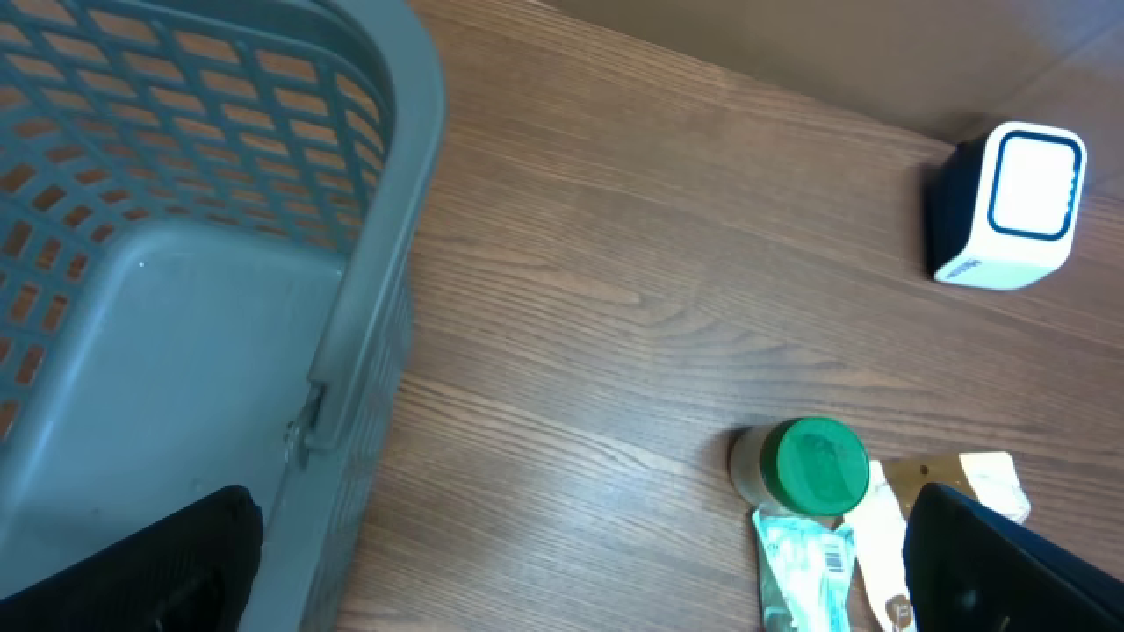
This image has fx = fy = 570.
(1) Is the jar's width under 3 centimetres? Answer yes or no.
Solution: No.
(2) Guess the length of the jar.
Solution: 9.8 centimetres.
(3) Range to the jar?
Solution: 37.6 centimetres.
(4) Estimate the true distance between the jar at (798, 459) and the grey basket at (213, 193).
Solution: 42.7 centimetres.
